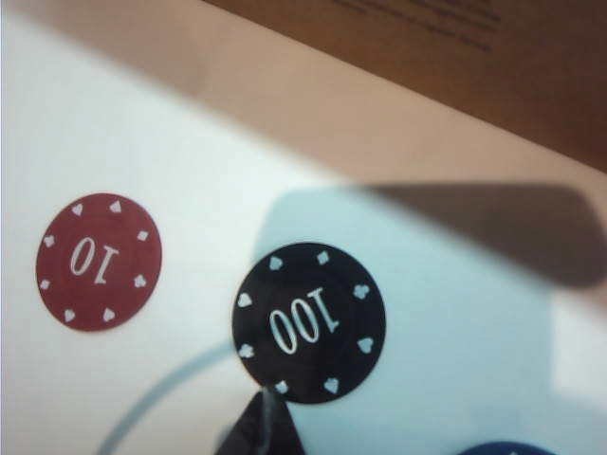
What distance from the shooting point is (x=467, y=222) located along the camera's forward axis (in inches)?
4.05

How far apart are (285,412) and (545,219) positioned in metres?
0.072

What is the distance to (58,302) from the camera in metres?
0.123

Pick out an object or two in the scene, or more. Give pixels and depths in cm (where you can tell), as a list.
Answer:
- black chip (309, 322): 10.6 cm
- blue chip (498, 447)
- red chip (98, 261): 12.2 cm

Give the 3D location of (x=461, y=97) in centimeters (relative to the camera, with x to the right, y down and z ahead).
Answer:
(3.5, -3.0, 10.1)

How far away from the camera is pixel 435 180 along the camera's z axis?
0.106 metres

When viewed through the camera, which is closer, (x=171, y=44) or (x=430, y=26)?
(x=430, y=26)

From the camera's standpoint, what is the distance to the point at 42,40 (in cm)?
14.1

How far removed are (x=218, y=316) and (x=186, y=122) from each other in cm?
5.6

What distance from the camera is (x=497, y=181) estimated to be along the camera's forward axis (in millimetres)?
103

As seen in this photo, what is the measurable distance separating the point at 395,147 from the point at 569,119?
3.8 cm

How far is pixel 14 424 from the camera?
0.120 m

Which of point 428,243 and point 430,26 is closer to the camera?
point 430,26

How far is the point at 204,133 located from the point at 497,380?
97mm

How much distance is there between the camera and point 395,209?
4.21 inches

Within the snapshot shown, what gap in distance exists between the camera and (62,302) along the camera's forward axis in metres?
0.122

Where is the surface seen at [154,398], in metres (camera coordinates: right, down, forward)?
(-0.040, 0.045, 0.113)
